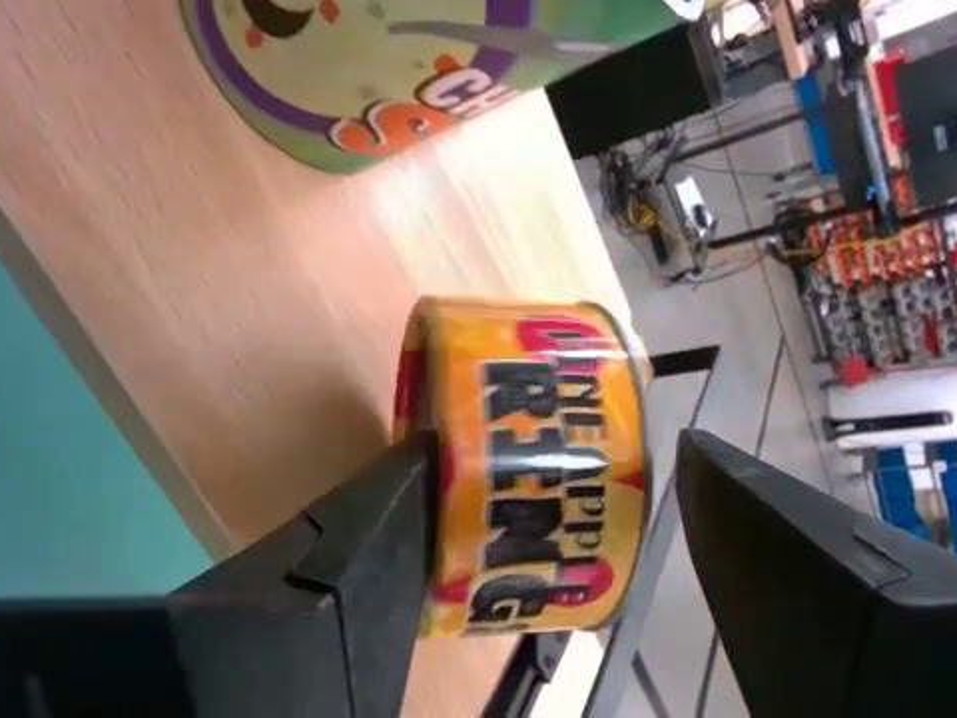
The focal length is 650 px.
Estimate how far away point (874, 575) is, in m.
0.061
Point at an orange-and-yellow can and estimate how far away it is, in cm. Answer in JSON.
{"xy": [527, 469], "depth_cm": 10.0}
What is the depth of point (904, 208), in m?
2.752
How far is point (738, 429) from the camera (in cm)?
346.1
